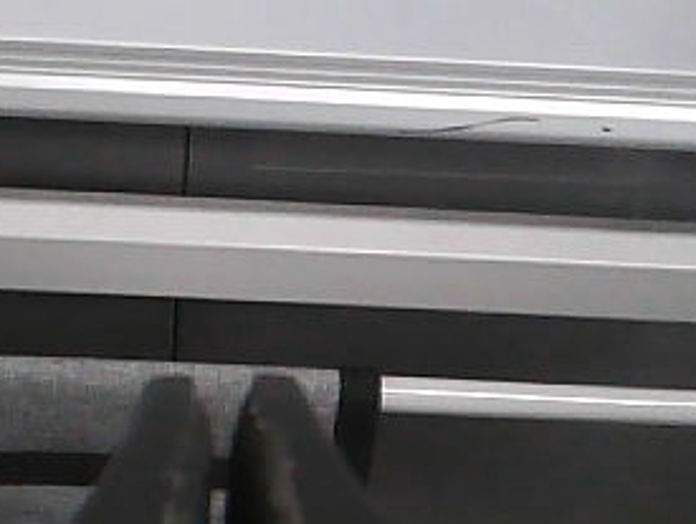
Question: How far away does the spot at (x=590, y=401) sit from the point where this was shot?
Answer: 37.4 centimeters

Question: What's the range from the camera to the spot at (x=322, y=320)?
Answer: 35.0 centimeters

Question: Check which of the spot at (x=256, y=110) and the spot at (x=547, y=393) is farther from the camera.
Answer: The spot at (x=547, y=393)

Question: Could you estimate how far the spot at (x=454, y=64) is from the camera?
Answer: 29.3 centimeters

Question: depth of the spot at (x=13, y=421)
Answer: 35.7 centimeters

Question: From the camera, how far is the spot at (x=117, y=272)?
Answer: 32.2 centimeters

